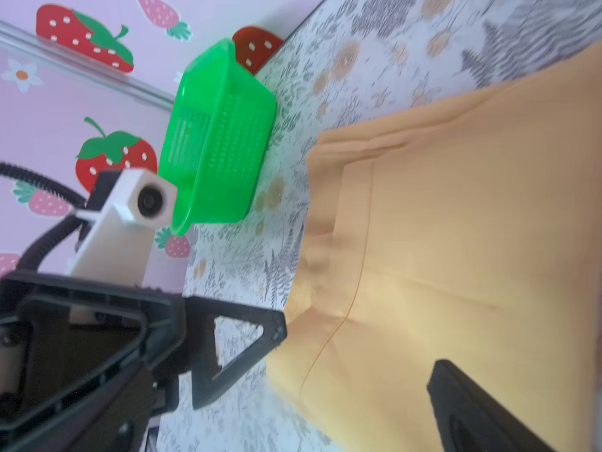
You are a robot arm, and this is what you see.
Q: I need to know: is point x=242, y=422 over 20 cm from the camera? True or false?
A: true
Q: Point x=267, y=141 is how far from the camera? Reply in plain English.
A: Maybe 44.3 cm.
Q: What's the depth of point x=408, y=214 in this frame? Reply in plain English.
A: Maybe 20.0 cm.
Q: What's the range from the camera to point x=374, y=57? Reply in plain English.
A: Looks like 28.3 cm.
